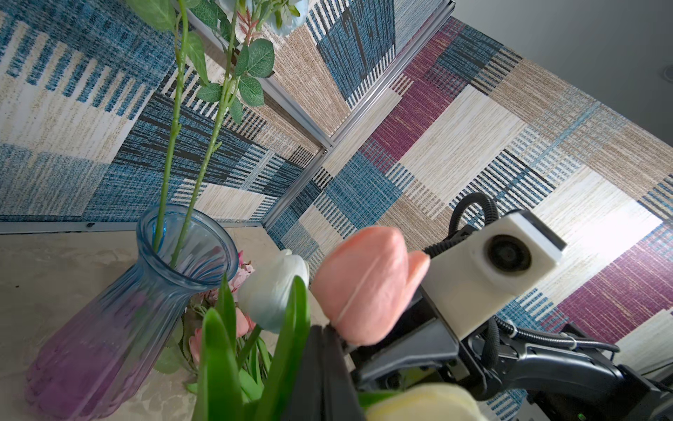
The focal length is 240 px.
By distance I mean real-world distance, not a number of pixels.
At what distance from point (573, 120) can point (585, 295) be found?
424 millimetres

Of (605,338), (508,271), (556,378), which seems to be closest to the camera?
(508,271)

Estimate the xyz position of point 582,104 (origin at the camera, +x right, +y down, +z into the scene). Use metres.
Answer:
(0.676, -0.244, 0.616)

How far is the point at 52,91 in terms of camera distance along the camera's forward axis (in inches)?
11.17

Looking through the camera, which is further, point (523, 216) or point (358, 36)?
point (358, 36)

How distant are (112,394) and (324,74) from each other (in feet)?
2.134

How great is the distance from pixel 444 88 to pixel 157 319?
877 millimetres

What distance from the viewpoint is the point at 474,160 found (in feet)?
2.311

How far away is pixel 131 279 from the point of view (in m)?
0.223

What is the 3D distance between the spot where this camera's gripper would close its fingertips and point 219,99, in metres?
0.266

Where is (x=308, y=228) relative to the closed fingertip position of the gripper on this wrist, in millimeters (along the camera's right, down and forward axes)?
(-64, 37, 807)

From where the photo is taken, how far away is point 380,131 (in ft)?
2.689

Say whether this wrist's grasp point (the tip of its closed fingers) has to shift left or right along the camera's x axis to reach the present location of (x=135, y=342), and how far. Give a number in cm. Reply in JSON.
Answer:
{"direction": "left", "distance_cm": 18.5}

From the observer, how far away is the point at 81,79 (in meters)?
0.295

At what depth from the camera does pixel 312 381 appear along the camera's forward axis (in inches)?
2.60

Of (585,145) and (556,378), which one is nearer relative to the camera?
(556,378)

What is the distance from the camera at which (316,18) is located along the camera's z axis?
469 millimetres

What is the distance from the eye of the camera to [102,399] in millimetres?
239

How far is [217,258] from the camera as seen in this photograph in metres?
0.268

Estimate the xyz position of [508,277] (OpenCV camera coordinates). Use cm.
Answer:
(11.7, 4.4, 15.0)

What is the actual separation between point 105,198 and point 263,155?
35.9cm

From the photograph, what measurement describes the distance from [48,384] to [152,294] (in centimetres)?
13.3

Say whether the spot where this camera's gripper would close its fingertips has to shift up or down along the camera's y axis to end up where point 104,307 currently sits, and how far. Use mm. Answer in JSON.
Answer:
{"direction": "down", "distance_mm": 43}

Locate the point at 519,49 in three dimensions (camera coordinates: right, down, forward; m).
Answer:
(0.561, -0.417, 0.678)

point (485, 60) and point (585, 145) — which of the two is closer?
point (585, 145)

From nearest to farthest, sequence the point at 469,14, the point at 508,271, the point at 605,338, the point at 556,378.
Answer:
the point at 508,271 → the point at 556,378 → the point at 605,338 → the point at 469,14

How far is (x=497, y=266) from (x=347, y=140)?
0.757 metres
